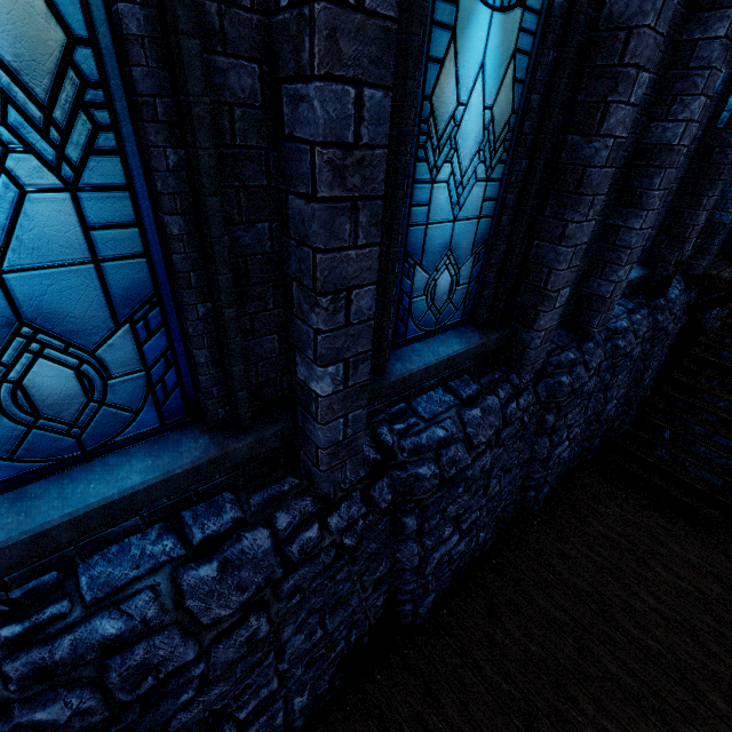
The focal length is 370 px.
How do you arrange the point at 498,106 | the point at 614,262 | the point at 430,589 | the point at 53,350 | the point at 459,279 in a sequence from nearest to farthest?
the point at 53,350
the point at 498,106
the point at 459,279
the point at 430,589
the point at 614,262

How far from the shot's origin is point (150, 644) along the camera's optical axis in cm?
231

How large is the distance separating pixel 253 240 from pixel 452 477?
3.23 m

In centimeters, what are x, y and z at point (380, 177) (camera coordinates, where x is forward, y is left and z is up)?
(196, -8, 101)

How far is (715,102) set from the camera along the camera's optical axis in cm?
562

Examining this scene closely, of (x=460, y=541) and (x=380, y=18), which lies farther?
(x=460, y=541)

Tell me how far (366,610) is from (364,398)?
2908 millimetres

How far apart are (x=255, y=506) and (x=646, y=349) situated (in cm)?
856

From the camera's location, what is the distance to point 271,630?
3.04 m

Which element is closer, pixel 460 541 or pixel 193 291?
pixel 193 291

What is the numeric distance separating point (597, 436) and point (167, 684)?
8003 millimetres

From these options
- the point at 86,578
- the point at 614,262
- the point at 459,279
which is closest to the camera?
the point at 86,578

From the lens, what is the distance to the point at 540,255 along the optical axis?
401cm

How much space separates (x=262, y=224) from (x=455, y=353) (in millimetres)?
2401

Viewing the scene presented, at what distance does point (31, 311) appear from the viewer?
5.56 feet

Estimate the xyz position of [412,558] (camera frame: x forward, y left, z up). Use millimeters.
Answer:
(4223, -534, -2223)

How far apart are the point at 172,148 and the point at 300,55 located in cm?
71

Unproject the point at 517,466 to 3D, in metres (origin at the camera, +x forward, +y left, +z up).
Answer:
(5.61, -2.32, -1.53)

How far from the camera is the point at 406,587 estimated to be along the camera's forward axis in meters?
4.43

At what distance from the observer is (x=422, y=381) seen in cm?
398

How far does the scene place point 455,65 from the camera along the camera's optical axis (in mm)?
2523

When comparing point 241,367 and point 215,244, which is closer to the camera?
point 215,244

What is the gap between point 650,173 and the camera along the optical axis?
462 cm
